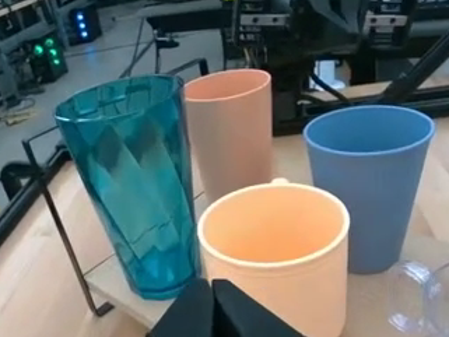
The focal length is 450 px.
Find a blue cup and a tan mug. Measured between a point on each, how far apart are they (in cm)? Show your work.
Blue cup: at (367, 140), depth ~ 33.5 cm
Tan mug: at (273, 228), depth ~ 29.9 cm
Difference in the image plane ~ 10.2 cm
Depth difference = 33.5 - 29.9 = 3.6 cm
Straight-line distance = sqrt(difference in the image plane**2 + depth difference**2) = sqrt(10.2**2 + 3.6**2) = 10.8 cm
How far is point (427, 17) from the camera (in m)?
0.795
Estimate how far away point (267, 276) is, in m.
0.230
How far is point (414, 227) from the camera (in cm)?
43.7
